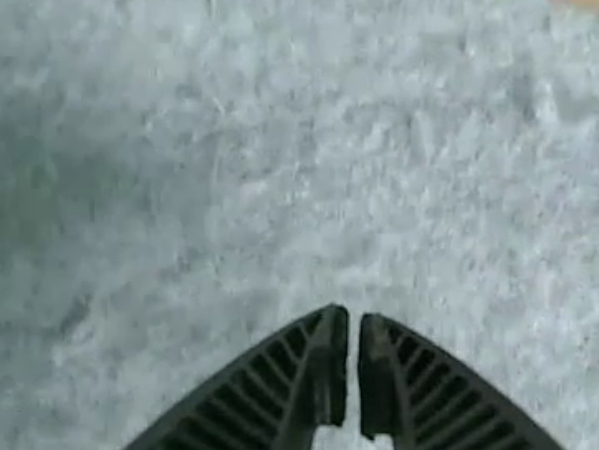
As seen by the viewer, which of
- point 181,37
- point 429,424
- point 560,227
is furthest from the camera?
point 181,37

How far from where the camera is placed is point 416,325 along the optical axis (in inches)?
9.39

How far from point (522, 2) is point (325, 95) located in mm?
73

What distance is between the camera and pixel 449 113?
0.241 metres

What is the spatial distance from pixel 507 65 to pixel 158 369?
0.492 feet

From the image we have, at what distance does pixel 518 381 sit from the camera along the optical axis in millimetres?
232

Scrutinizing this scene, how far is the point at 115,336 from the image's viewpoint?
0.826ft

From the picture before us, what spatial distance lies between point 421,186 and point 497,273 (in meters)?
0.038

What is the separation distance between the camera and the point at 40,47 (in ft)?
0.864

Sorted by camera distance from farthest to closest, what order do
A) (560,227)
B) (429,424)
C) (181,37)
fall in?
(181,37)
(560,227)
(429,424)

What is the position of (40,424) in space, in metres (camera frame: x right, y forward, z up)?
(-0.080, 0.252, -0.062)

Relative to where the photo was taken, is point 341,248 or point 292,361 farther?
point 341,248

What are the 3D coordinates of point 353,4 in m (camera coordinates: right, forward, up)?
(0.018, 0.249, 0.074)

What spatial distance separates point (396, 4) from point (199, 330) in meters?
0.125

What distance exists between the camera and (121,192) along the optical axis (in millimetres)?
256

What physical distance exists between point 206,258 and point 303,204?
0.118 feet

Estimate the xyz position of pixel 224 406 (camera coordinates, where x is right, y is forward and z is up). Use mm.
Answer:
(-10, 100, -23)

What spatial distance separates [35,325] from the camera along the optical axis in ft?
0.840

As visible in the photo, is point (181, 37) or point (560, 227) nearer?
point (560, 227)

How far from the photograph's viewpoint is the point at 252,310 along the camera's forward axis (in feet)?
0.807

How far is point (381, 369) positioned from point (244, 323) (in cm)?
14.1

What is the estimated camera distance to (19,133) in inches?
10.33

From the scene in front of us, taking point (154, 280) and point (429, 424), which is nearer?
point (429, 424)
